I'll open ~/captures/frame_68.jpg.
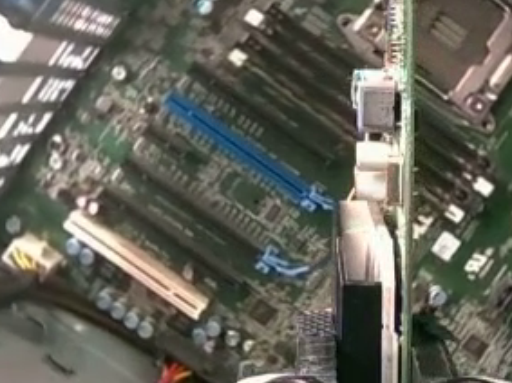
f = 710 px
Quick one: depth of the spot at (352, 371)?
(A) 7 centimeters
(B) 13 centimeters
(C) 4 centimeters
(B)
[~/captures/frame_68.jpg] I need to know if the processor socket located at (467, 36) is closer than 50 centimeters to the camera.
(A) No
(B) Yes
(B)
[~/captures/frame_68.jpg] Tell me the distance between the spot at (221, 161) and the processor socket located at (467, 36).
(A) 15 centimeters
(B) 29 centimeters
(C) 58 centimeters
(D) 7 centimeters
(A)
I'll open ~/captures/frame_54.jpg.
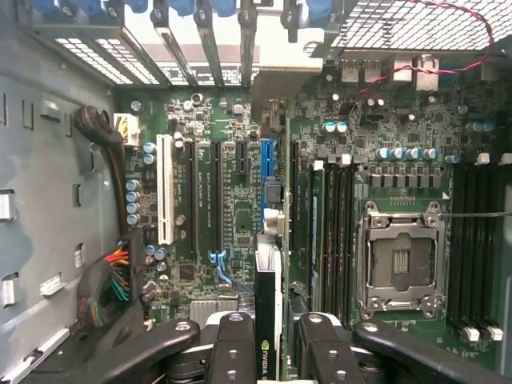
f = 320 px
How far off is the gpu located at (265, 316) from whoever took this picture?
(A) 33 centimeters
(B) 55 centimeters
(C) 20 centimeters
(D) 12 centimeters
(D)
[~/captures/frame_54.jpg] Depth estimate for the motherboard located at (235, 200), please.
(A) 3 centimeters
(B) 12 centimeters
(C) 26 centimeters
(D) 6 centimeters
(C)
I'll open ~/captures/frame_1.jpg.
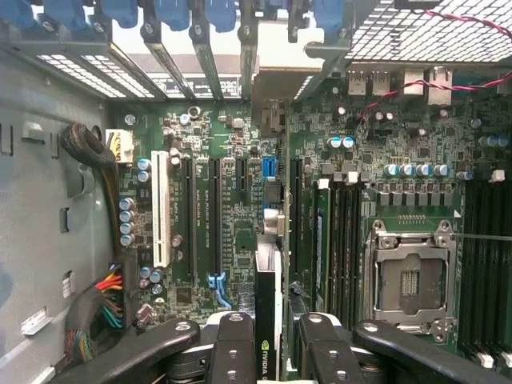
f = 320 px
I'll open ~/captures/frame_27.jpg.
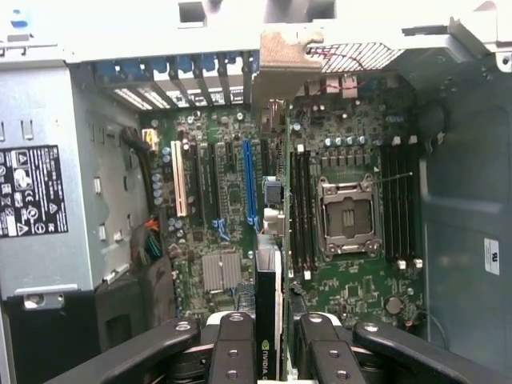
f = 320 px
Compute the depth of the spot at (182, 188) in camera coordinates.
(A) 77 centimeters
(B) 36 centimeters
(B)
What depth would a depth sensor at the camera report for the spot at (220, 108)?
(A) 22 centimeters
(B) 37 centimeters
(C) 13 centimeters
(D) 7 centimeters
(B)
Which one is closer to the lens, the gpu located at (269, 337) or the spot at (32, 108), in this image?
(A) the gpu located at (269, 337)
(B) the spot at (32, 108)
(A)
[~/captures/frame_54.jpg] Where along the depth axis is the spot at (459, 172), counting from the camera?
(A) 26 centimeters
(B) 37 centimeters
(A)
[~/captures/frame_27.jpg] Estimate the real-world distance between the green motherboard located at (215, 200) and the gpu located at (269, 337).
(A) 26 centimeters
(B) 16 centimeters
(A)
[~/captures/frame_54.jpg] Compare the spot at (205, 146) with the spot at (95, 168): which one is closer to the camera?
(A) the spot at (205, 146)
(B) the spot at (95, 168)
(B)
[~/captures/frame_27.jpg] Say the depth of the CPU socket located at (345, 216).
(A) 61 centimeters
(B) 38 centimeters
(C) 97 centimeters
(B)
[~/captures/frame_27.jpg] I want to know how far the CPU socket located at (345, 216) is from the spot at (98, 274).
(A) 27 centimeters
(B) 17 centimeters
(A)
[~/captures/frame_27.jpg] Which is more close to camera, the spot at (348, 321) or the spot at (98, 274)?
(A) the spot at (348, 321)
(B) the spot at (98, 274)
(B)
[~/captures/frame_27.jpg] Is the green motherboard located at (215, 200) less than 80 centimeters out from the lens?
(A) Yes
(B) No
(A)
